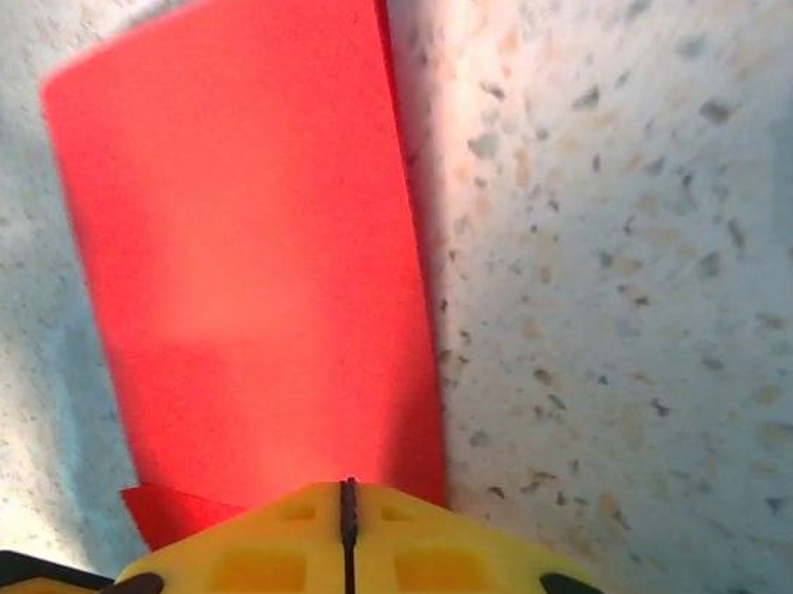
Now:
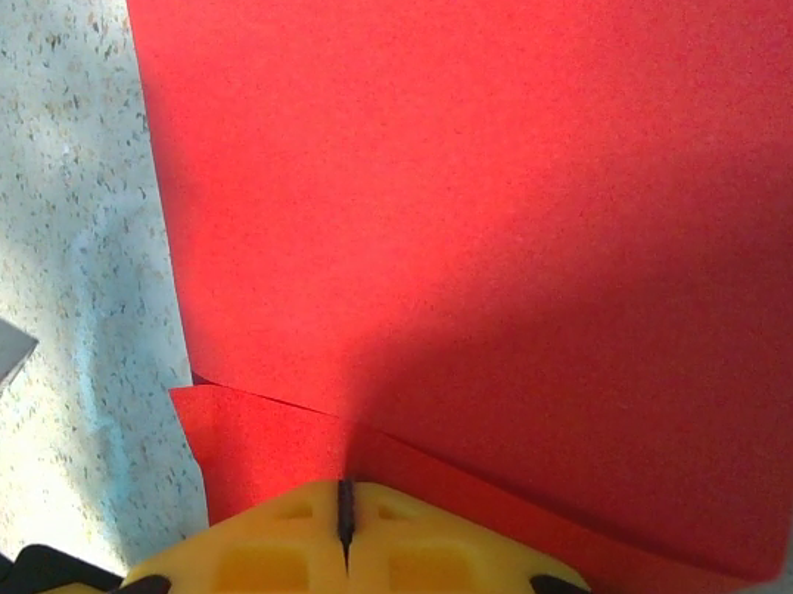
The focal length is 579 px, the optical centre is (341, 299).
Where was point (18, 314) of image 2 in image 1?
out of view
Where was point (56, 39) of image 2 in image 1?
[4, 219]
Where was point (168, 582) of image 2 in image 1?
on the gripper
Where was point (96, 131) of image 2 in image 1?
[35, 286]
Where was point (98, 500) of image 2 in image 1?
hidden
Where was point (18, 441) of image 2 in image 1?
out of view
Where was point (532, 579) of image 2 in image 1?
on the gripper
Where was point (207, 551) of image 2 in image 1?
on the gripper
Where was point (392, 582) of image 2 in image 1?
on the gripper
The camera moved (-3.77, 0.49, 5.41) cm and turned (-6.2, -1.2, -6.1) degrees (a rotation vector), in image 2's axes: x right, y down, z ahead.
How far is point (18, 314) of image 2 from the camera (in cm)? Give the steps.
Match in image 1: out of view, so can't triangulate
Estimated depth ≈ 20.7 cm
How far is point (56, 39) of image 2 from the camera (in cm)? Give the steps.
Match in image 1: (4, 219)
Lens distortion: small
Without the rotation = (4, 219) rotated by (6.2, 1.2, 6.1) degrees = (26, 120)
Shift in y = 120 − 39 = 81 px
Pixels from centre = 120 − 299 = -179 px
Depth = (focal length × move down − pixels from centre × move ahead) ÷ shift = (579 × 0.49 − (-179) × 5.41) ÷ 81 = (283.71 − (-968.39)) ÷ 81 = 1252.1 ÷ 81 = 15.5 cm
